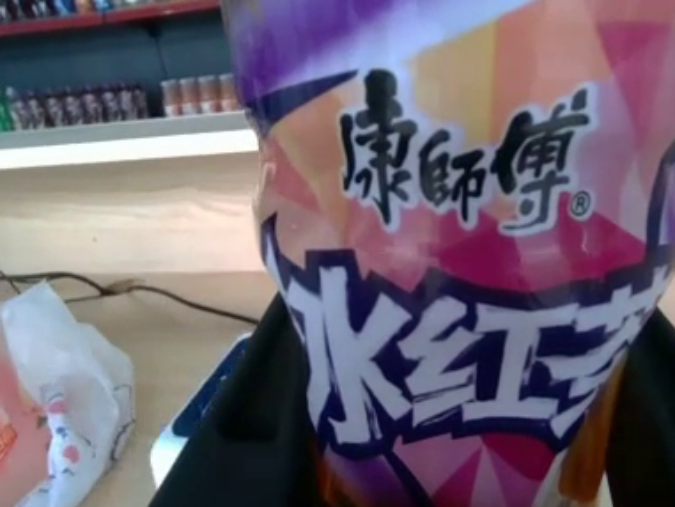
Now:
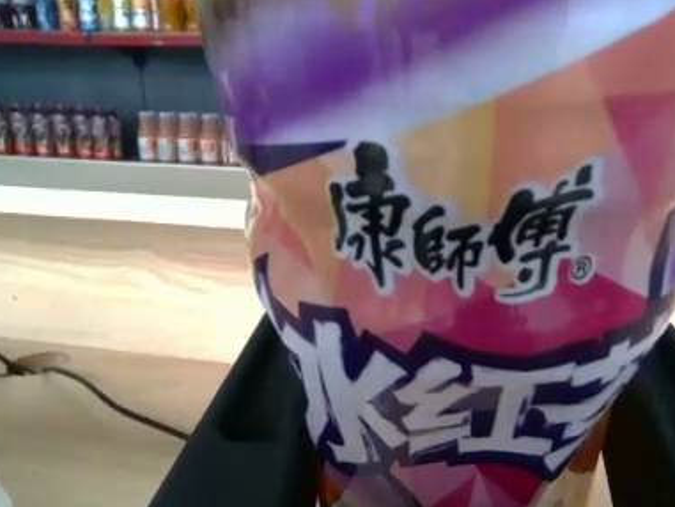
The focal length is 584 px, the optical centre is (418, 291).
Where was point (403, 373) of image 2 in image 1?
moved
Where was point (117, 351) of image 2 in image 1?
[181, 273]
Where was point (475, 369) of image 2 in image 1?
moved
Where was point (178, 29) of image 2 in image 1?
out of view
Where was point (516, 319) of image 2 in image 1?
moved
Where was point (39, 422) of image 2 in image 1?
[133, 324]
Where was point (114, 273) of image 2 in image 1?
[169, 209]
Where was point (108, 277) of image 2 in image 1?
[165, 212]
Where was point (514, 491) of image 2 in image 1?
on the gripper
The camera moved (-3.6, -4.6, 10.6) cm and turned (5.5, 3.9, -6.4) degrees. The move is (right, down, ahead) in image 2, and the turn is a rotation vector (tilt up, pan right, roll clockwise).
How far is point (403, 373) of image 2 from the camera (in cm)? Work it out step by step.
Match in image 1: it moved, so can't triangulate
Estimated depth ≈ 7.0 cm
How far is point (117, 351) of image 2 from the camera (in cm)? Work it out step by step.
Match in image 1: (181, 273)
Lens distortion: small
Corrected for the turn = (181, 273) rotated by (-5.5, -3.9, 6.4) degrees = (134, 300)
Shift in y = 300 - 351 = -51 px
Pixels from centre = 300 - 291 = 9 px
Depth = (focal length * move down - pixels from centre * move ahead) / shift = (584 * (-4.6) - 9 * 10.6) / (-51) = (-2686.4 - 95.4) / (-51) = -2781.8 / (-51) = 54.5 cm
